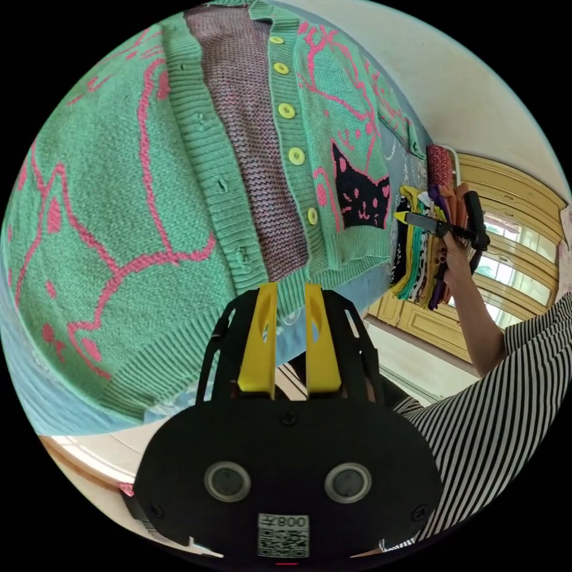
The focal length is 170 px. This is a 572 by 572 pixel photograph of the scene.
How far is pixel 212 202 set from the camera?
0.427 feet

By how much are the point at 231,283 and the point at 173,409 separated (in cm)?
22.0

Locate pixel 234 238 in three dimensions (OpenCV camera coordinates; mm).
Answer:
(-53, -52, 156)

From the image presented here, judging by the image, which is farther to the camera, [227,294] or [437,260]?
[437,260]

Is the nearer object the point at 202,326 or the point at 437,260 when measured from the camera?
the point at 202,326

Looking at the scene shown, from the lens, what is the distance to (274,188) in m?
0.163

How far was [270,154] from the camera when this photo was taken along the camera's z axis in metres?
0.149

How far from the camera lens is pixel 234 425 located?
4.4 centimetres

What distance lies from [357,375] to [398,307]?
6.441 feet

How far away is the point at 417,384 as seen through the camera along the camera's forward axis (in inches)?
60.56

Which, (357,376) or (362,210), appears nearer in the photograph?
(357,376)

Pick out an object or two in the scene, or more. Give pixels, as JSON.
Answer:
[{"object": "blue patterned bedcover", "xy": [53, 411]}, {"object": "green knit jacket", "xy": [119, 238]}, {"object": "striped sleeve", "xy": [512, 381]}]

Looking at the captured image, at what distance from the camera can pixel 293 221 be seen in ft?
0.651

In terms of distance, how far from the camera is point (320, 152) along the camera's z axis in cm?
17.1

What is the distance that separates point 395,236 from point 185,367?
601 mm

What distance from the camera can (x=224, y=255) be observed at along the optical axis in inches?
6.10

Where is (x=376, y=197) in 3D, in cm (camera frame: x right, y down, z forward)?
(17.7, -18.8, 27.8)

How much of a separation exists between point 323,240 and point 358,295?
19.9 cm
